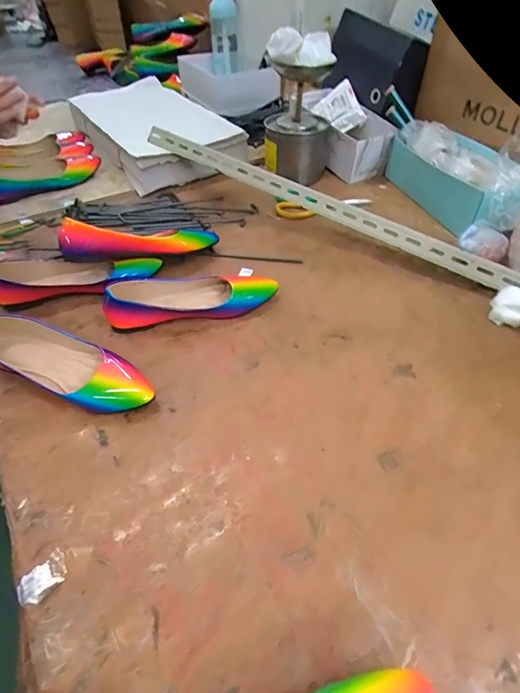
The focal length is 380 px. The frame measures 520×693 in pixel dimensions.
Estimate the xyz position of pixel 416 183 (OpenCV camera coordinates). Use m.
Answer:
(0.362, -0.376, 0.884)

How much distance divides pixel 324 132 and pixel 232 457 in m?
0.72

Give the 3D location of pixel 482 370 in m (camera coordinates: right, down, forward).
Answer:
(0.286, 0.031, 0.491)

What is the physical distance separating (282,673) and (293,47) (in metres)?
0.88

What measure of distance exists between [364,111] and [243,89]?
1.552 feet

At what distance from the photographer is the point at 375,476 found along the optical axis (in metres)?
0.40

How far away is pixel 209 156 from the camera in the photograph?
0.76 metres

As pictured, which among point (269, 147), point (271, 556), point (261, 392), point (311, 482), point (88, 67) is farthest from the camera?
point (88, 67)

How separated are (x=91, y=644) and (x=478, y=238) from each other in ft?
2.37

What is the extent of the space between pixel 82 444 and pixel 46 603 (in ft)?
0.51

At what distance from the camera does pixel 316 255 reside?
2.250ft

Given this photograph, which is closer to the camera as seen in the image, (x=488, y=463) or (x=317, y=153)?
(x=488, y=463)

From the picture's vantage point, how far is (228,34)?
1.13m

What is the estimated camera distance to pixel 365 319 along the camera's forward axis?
0.56 meters

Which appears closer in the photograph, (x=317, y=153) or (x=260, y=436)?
(x=260, y=436)

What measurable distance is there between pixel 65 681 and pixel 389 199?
34.32 inches

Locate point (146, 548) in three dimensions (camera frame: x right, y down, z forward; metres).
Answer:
(-0.109, 0.193, 0.366)

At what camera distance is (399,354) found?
515 millimetres

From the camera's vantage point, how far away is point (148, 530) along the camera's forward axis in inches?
14.83

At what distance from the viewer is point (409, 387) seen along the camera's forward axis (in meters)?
0.48

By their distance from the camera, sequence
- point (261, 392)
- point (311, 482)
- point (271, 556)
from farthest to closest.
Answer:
point (261, 392) → point (311, 482) → point (271, 556)

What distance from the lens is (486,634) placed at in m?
0.31

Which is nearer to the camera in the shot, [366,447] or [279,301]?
[366,447]
